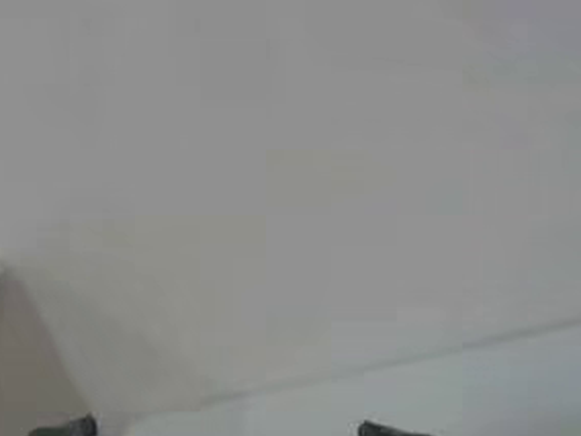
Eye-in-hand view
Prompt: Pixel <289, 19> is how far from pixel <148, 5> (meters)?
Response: About 0.130 m, straight-line.

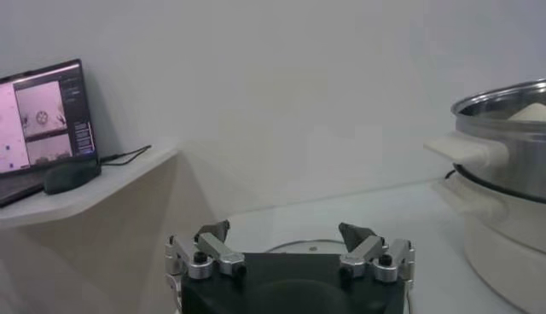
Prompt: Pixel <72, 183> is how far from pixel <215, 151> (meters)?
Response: About 0.307 m, straight-line.

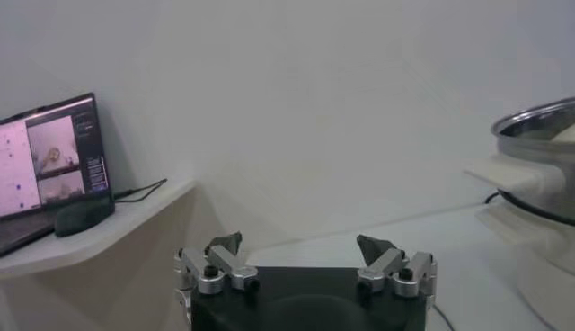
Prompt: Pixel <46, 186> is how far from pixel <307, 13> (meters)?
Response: About 0.718 m, straight-line.

